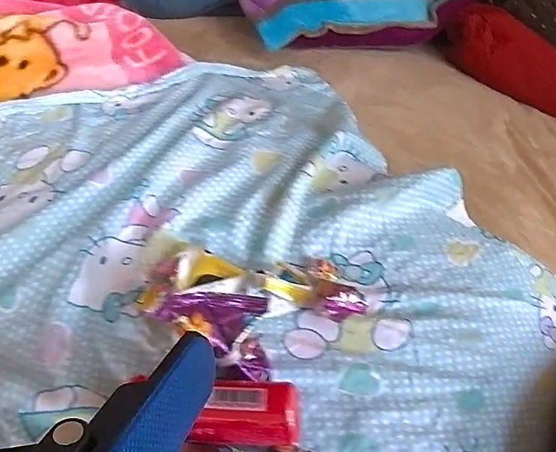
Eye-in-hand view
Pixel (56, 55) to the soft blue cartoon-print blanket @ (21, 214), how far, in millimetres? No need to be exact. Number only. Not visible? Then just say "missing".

241

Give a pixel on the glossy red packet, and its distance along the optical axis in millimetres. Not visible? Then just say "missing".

(246, 413), 213 mm

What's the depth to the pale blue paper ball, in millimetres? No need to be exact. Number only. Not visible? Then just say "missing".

missing

